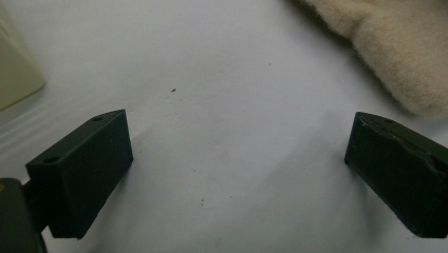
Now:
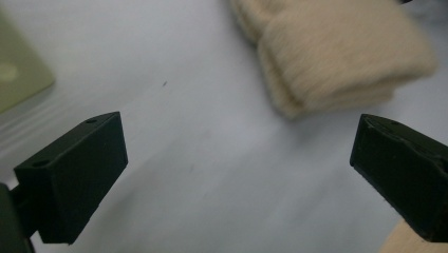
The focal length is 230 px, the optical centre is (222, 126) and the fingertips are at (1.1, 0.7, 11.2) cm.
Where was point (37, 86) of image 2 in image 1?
[24, 90]
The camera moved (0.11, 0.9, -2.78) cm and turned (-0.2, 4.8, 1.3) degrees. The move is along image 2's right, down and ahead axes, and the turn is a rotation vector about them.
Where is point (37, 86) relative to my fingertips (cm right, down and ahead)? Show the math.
Same point in image 1: (24, 90)
Lens distortion: small
Corrected for the turn = (24, 90) rotated by (0.2, -4.8, -1.3) degrees = (-13, 91)
Disparity in x = -13 − 37 = -50 px
Pixels from centre = -13 − 222 = -235 px
Depth = (focal length × move right − pixels from centre × move ahead) / disparity = (230 × 0.11 − (-235) × (-2.78)) / (-50) = (25.3 − 653.3) / (-50) = -628 / (-50) = 12.6 cm
Right of the camera ≈ -10.3 cm
Down from the camera ≈ -2.2 cm
From the fingertips = (right, down, depth) − fingertips = (-10.3, -2.2, 12.6) − (1.1, 0.7, 11.2) = (-11.4, -2.9, 1.4) cm
Would the fingertips close on that exact spot? no
